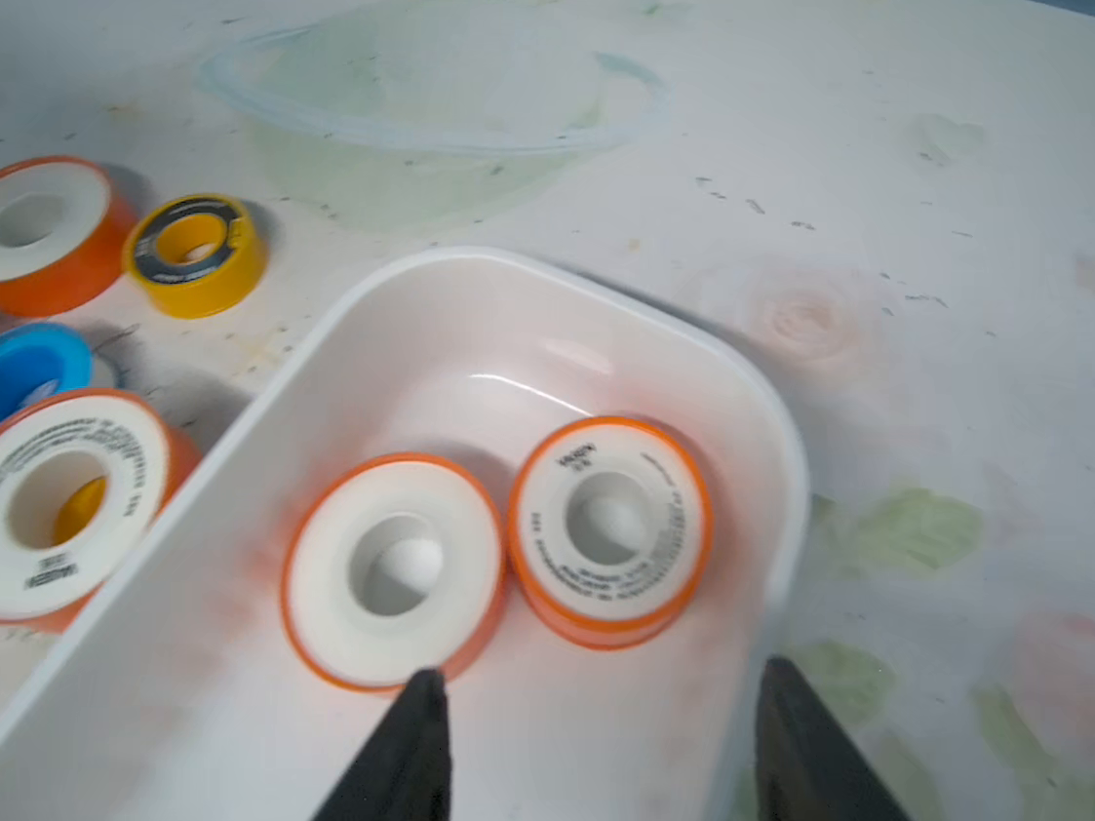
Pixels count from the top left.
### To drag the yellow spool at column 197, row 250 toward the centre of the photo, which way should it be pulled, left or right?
right

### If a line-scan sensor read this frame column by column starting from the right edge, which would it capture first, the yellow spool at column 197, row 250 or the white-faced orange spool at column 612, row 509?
the white-faced orange spool

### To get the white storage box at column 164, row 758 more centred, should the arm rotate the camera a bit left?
yes

